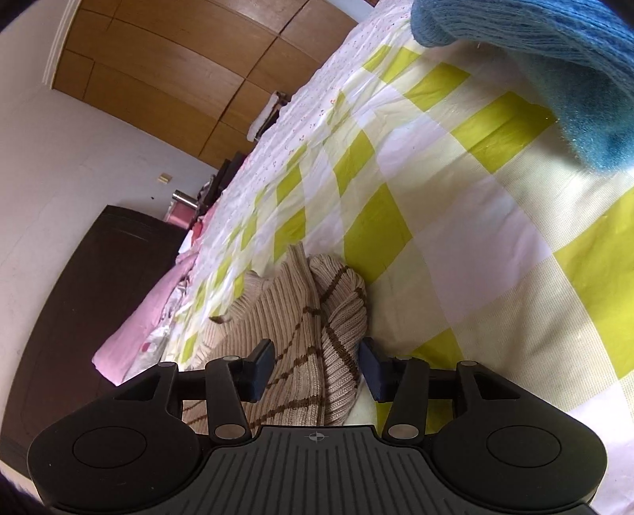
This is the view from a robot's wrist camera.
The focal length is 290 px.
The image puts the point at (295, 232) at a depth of 0.320 metres.
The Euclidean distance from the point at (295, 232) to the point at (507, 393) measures 0.276 metres.
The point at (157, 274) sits 1.404 metres from the camera.
